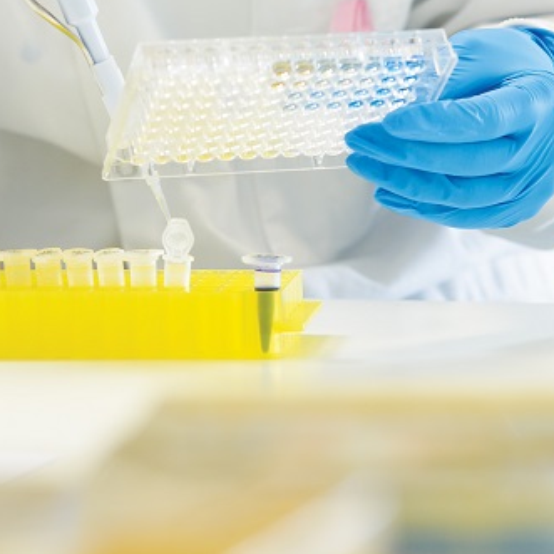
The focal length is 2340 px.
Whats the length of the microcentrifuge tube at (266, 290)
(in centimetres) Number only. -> 3.9
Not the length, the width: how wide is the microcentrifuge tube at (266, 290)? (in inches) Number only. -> 0.4
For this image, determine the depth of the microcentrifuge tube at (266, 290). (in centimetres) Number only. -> 92.6
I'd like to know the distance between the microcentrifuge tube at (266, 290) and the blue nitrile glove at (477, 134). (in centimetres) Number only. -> 11.1
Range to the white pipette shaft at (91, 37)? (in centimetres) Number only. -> 96.9
